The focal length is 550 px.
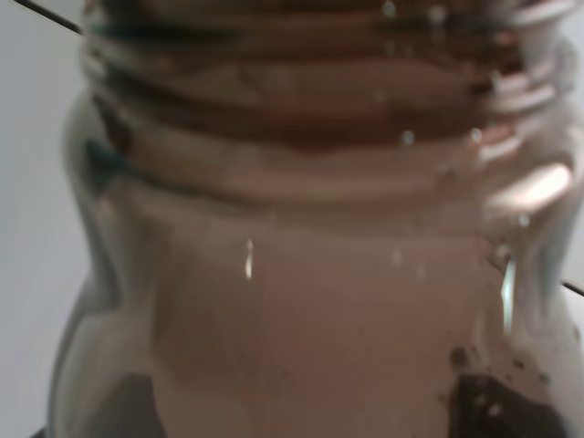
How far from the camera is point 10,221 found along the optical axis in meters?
0.342

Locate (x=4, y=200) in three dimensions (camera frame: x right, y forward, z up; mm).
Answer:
(-176, 341, 12)

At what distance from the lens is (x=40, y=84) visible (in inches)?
13.61

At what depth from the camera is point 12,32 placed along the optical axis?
348 mm

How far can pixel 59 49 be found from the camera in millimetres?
348

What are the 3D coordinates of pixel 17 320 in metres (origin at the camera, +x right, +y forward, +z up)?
(-0.168, 0.341, -0.061)

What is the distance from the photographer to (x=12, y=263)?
342mm

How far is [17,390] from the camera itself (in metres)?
0.340

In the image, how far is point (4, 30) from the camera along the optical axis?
13.68 inches

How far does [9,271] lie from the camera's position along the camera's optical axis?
1.120 ft

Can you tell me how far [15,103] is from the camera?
344 millimetres
